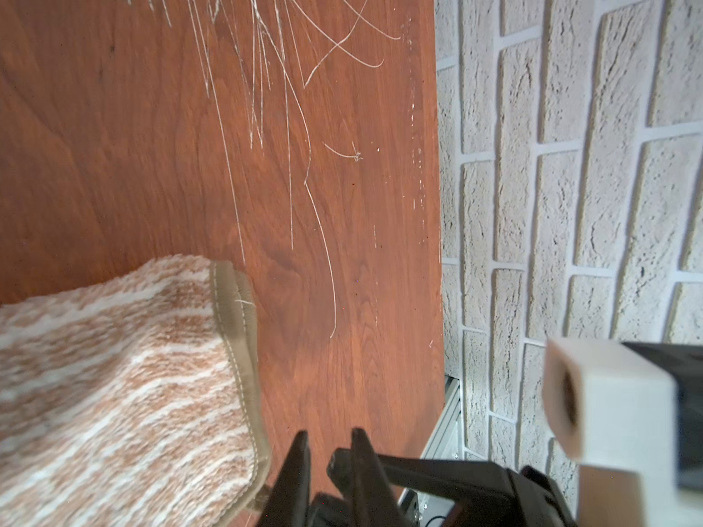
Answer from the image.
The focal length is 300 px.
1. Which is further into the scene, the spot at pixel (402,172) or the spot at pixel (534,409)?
spot at pixel (534,409)
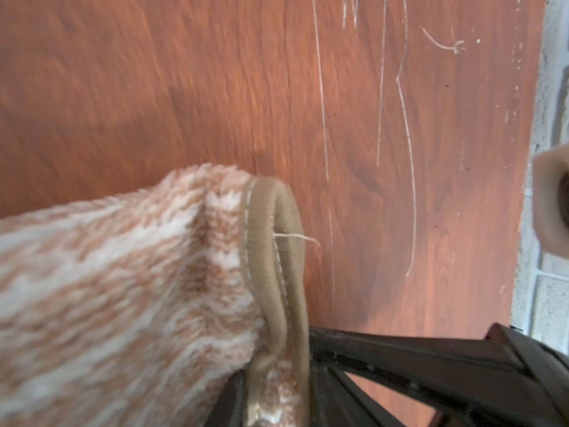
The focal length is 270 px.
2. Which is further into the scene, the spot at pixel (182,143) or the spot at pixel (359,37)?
spot at pixel (359,37)
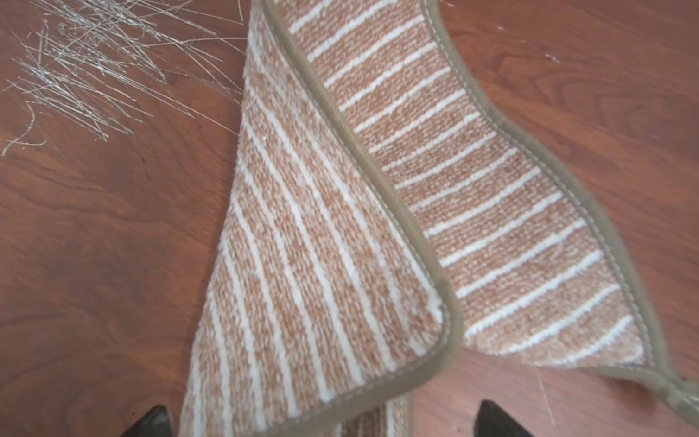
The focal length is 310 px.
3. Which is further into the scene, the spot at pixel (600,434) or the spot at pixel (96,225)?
spot at pixel (96,225)
